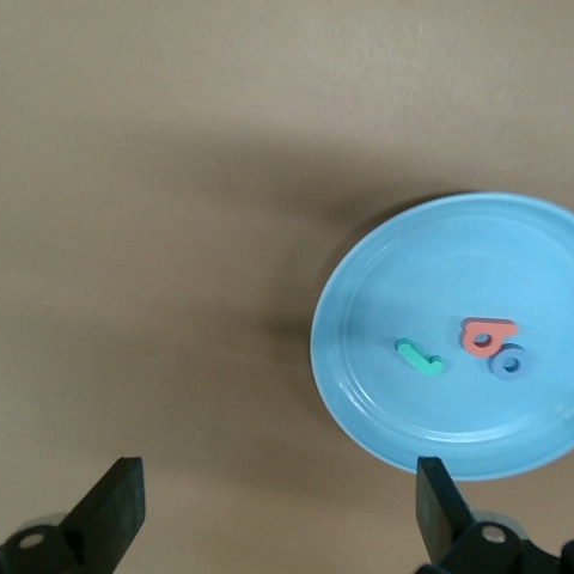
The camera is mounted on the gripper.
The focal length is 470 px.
Along the gripper's pointing direction, the blue plate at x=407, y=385 lies ahead of the fingertips by 5.7 in.
The arm's lateral step to align the jaws with the blue plate is 2.9 in to the right.
